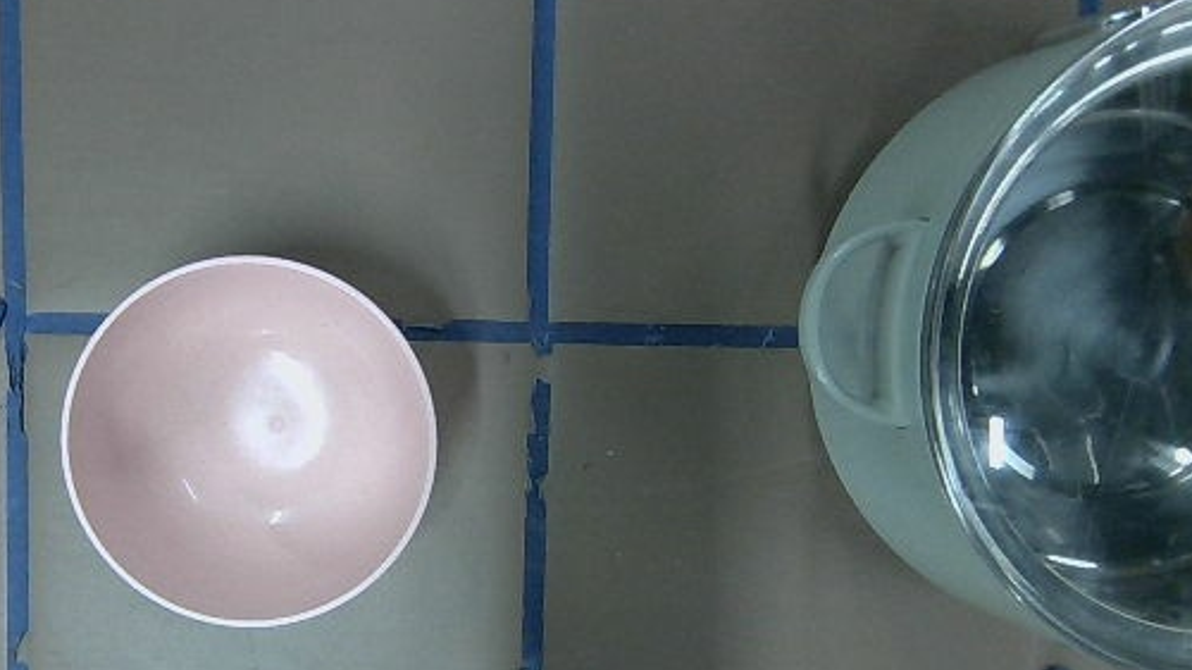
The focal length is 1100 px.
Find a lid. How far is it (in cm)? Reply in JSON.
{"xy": [1062, 318], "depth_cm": 44.7}
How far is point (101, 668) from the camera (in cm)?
51.4
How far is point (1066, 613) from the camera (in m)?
0.380
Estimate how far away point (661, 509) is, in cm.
50.8
